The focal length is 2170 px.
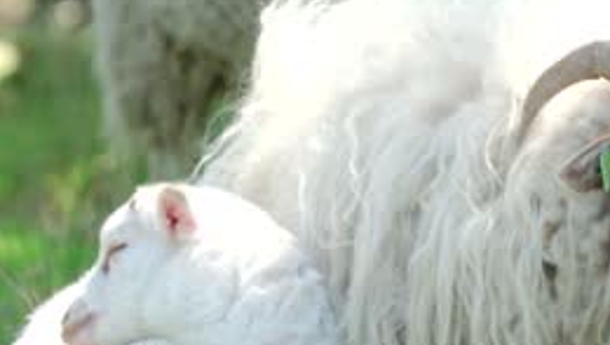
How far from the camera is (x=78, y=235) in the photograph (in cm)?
759

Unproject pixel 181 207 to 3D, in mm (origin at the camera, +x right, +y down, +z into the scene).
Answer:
(-278, 80, 4939)

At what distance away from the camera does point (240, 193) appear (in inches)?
221

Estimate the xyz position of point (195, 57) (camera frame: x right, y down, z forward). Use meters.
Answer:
(-0.43, -0.45, 8.57)

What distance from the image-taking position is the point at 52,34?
16.3 m

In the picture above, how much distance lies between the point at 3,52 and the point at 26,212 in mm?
8128

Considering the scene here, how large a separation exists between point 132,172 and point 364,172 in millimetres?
3498

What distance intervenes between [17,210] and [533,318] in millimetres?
6486

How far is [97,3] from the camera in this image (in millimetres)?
9037

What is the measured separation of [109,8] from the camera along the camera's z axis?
29.3ft

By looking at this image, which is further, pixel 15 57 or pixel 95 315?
pixel 15 57

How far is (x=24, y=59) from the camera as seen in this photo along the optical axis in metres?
15.7

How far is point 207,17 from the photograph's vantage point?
8.05 metres

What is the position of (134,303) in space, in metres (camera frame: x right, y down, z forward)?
(-0.38, 0.29, 4.88)

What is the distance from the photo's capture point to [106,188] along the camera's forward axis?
8761mm

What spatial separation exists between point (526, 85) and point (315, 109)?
24.5 inches

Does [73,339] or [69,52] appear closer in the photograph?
[73,339]

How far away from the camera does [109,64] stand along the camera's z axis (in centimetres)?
893

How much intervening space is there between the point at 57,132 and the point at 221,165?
763 centimetres

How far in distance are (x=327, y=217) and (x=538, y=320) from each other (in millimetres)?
663
